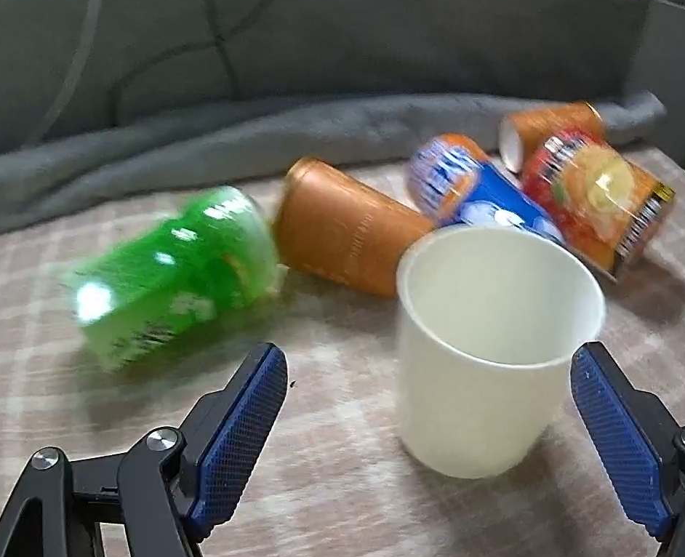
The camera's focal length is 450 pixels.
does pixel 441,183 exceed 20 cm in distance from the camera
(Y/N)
Y
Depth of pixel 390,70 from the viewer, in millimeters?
385 mm
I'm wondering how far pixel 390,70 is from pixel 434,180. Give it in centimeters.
16.4 cm
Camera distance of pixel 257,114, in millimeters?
360 mm
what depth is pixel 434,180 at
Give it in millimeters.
286 mm
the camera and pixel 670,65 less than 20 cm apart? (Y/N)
N
